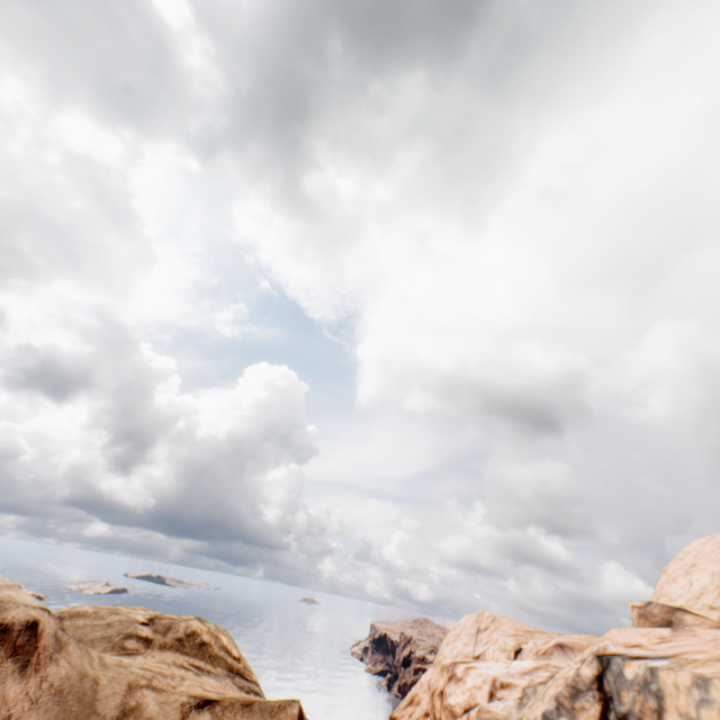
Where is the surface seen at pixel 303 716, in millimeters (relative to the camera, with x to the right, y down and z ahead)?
(-1036, 6495, 6566)

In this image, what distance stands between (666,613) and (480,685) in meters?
22.5

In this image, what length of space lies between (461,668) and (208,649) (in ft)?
82.8

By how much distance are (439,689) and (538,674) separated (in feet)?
29.0

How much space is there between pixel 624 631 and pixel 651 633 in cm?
118

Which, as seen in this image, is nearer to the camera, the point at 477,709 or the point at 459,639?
the point at 477,709

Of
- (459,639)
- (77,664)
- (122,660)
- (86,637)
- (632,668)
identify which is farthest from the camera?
(459,639)

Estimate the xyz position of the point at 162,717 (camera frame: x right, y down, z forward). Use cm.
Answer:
(-311, 563, 568)

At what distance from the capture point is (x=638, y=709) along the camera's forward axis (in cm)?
1485

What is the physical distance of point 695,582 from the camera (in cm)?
3472

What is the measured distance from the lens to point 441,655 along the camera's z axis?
60.1 meters

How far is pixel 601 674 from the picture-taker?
55.6 ft

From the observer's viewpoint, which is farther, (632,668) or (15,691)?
(632,668)

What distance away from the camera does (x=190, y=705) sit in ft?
19.7

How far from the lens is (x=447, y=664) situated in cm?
2759

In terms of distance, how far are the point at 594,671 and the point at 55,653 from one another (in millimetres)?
22162

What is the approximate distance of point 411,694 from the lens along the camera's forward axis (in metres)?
58.5

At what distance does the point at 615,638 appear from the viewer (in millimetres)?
18812

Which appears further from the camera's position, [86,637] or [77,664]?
[86,637]

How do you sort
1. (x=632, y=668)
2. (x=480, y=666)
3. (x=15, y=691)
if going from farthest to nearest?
(x=480, y=666) > (x=632, y=668) > (x=15, y=691)

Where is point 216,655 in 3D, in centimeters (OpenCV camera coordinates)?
(-366, 754, 920)

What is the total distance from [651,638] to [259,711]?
2196 cm

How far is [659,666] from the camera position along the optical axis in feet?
49.0
